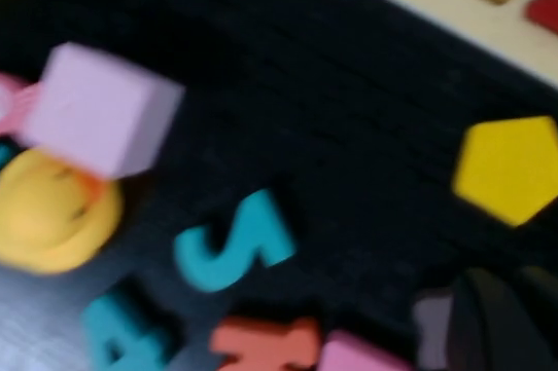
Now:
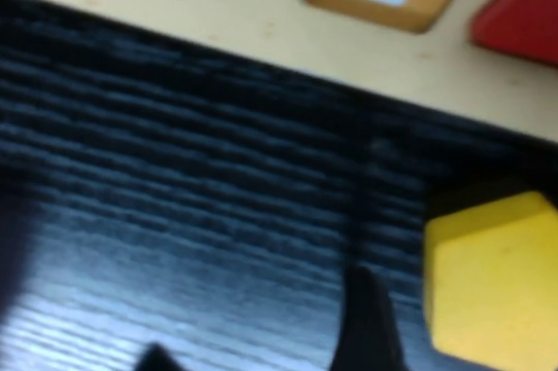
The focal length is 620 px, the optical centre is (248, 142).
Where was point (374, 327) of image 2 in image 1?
on the gripper
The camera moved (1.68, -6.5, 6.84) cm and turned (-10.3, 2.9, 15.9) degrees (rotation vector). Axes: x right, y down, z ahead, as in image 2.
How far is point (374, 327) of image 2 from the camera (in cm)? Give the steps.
In image 1: it moves with the camera, so can't triangulate
Estimated depth: about 8.8 cm
